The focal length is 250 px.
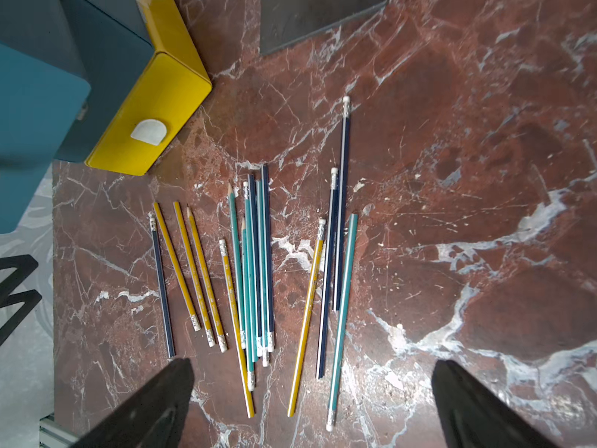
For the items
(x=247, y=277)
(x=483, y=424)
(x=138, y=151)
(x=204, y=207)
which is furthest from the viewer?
(x=138, y=151)

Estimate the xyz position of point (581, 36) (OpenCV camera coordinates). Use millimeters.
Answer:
(189, -116, 158)

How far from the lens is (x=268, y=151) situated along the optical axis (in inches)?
11.41

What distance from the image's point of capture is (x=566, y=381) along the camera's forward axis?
154 millimetres

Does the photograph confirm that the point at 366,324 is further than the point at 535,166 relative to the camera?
Yes

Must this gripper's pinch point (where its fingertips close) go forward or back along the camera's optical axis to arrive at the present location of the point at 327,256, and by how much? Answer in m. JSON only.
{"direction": "forward", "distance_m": 0.145}

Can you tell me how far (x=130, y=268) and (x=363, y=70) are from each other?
0.435 metres

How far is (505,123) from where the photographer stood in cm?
17.7

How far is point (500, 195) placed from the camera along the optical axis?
0.177 meters

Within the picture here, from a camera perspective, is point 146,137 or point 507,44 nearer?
point 507,44

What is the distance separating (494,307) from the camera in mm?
176

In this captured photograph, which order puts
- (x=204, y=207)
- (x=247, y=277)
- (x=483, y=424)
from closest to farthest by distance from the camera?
(x=483, y=424) → (x=247, y=277) → (x=204, y=207)

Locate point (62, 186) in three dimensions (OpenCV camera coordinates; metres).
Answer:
(-0.510, -0.076, 0.577)

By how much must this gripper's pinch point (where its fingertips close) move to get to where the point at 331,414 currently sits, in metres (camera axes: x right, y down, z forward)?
(0.026, 0.114, 0.137)

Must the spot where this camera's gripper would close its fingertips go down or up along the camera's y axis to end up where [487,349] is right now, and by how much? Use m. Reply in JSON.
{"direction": "down", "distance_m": 0.035}

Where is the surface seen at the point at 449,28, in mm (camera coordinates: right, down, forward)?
(124, -148, 199)

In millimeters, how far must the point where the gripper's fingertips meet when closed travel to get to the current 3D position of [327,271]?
147

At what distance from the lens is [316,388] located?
0.809 ft

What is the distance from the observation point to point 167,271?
14.75 inches

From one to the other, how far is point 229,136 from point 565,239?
1.083 ft

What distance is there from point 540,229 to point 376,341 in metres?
0.146

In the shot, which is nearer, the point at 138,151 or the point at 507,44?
the point at 507,44

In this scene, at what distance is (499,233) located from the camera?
0.578 ft

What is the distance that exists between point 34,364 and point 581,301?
91.7cm

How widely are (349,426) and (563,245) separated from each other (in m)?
0.218

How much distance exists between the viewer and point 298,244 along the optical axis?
10.39 inches

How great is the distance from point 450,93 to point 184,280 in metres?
0.360
